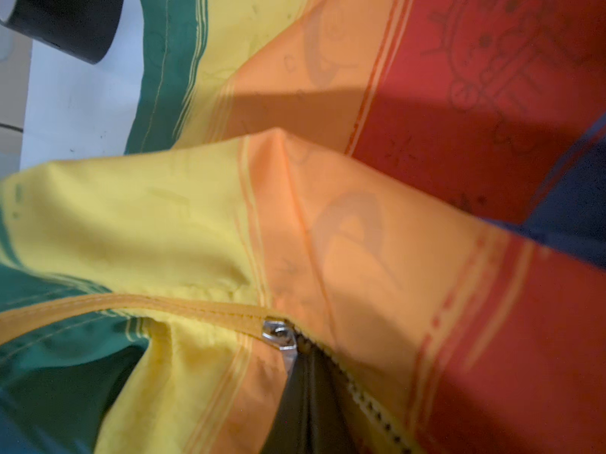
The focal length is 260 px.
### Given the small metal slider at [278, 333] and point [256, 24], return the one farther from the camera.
It would be point [256, 24].

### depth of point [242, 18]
Its depth is about 13 centimeters.

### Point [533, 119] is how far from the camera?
7 centimeters or so.

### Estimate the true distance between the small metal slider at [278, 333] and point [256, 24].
approx 13 centimeters

